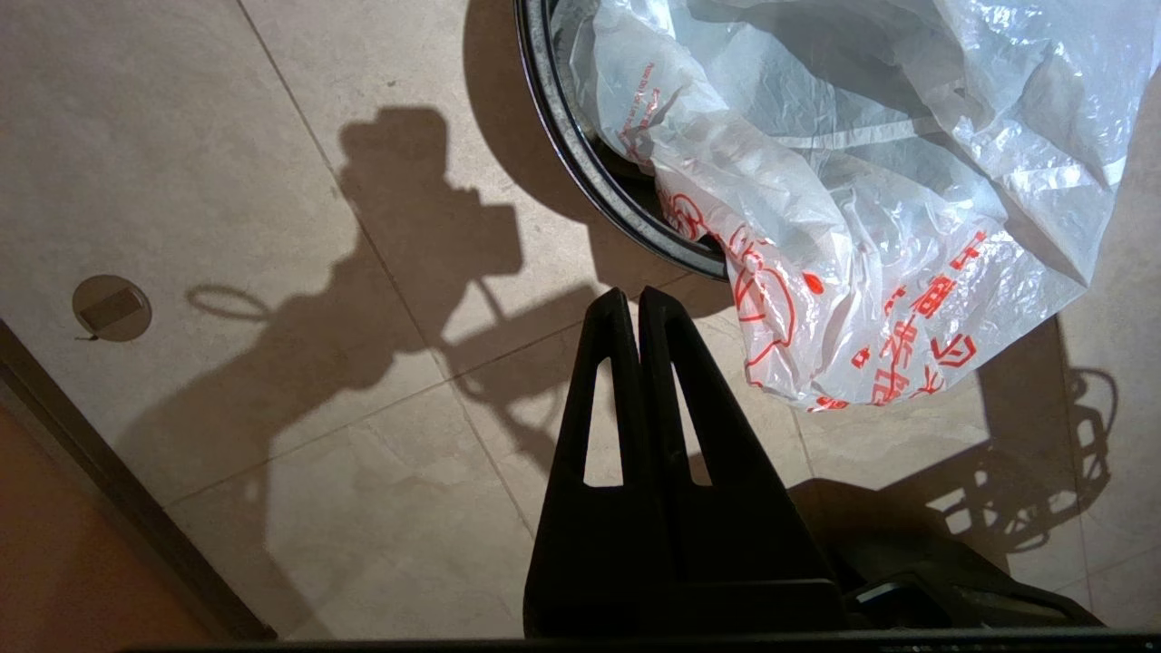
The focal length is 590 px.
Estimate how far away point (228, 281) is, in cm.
50.6
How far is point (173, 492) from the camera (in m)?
0.562
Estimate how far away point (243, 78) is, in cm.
45.9
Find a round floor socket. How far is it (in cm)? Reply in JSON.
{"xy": [111, 302], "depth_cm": 49.8}
